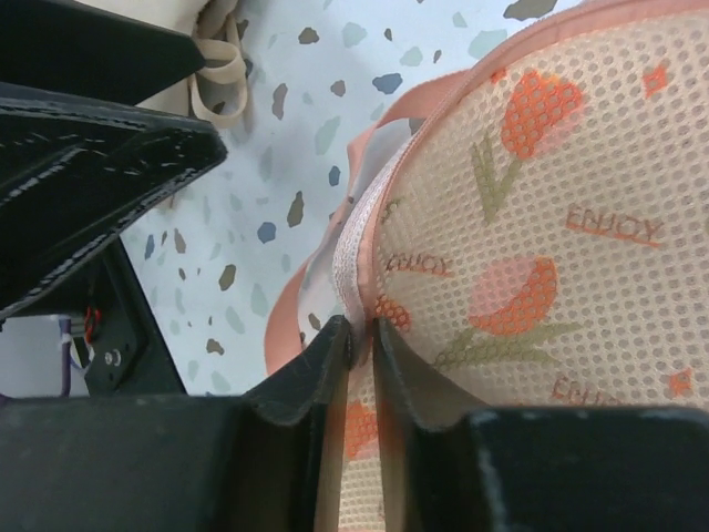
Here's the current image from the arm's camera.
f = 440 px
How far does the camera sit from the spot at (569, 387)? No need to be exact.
12 centimeters
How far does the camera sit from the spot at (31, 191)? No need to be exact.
11 centimeters
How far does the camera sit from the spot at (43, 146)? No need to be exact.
11 centimeters
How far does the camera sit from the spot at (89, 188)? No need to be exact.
12 centimeters
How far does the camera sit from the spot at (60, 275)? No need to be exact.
13 centimeters
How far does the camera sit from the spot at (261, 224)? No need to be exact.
25 centimeters
